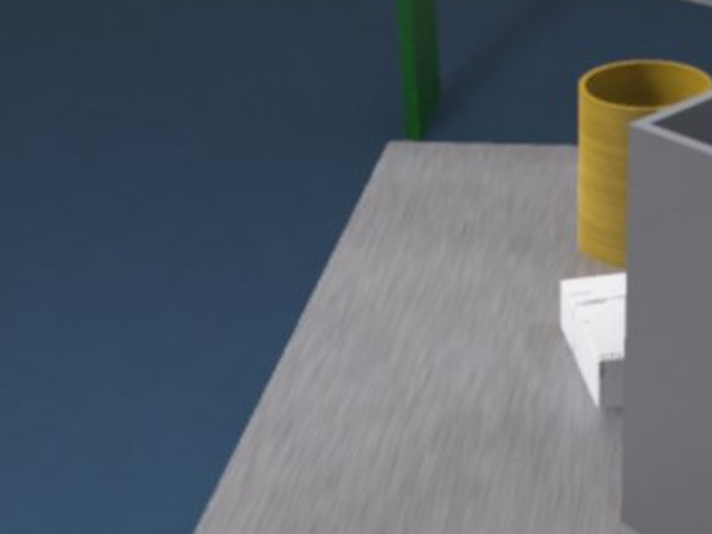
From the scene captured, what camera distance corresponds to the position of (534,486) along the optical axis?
57.8 cm

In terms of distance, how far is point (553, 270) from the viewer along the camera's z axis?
0.739 meters

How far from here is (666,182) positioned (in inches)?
18.44

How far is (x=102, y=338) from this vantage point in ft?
8.333

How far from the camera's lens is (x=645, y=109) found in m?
0.691

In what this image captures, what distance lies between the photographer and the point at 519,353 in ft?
2.198
